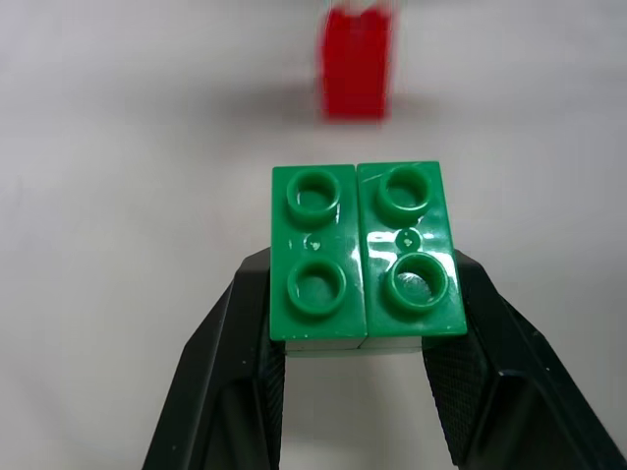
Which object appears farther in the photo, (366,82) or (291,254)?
(366,82)

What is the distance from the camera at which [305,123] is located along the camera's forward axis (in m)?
0.189

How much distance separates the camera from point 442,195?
7.8 cm

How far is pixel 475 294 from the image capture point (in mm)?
73

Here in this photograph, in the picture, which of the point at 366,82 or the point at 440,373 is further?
the point at 366,82

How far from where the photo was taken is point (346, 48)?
0.509ft

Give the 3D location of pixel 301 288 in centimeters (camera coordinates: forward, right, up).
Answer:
(7.0, -0.2, -1.0)

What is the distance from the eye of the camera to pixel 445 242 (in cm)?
7.4

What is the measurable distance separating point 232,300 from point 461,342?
4.2 centimetres

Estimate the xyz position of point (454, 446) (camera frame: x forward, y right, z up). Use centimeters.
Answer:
(7.2, 2.7, -4.0)

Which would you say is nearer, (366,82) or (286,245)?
(286,245)

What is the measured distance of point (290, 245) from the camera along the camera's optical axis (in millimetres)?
73

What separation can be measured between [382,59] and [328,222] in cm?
11.2

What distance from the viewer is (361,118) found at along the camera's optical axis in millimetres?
181

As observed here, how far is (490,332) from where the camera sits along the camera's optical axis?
0.210 feet

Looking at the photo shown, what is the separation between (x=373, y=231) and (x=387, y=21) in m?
0.119

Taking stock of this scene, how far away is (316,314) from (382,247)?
0.018 metres

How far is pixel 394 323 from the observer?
0.067 meters

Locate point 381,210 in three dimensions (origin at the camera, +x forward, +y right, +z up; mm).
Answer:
(75, 13, 5)

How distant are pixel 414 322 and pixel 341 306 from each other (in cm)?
1.3
